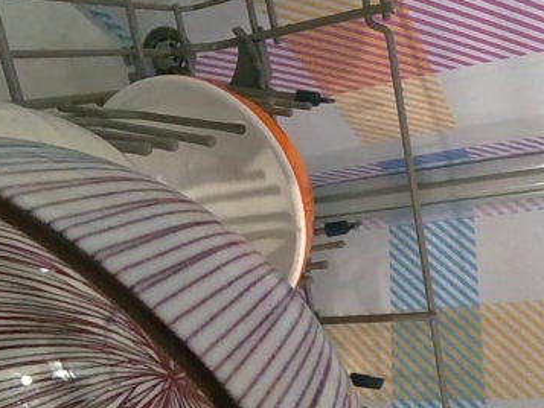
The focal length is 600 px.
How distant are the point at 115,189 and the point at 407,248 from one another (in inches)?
21.96

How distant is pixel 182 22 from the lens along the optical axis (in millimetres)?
377

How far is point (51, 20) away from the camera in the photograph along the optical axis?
0.34 meters

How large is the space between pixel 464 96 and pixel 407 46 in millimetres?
81

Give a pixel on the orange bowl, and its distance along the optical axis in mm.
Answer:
[297,188], 245 mm

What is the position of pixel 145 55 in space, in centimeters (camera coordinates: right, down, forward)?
(-6.9, -8.2, 34.4)

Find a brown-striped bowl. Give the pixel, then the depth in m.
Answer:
[90, 363], 0.134 m

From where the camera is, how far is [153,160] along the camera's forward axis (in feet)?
0.85

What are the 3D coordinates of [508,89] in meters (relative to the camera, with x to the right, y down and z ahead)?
(0.184, -0.090, 0.453)

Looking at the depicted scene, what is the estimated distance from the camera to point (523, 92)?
0.45 meters

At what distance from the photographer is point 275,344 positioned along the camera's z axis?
0.06 m

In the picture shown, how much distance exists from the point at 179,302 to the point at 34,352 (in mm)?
85

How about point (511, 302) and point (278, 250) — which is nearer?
point (278, 250)

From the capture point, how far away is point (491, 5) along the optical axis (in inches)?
14.55

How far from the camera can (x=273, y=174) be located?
24.8 cm

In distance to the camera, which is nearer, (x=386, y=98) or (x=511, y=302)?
(x=386, y=98)

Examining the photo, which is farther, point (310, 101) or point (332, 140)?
point (332, 140)

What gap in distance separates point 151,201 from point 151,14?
1.140 ft

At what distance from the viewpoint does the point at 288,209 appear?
247mm
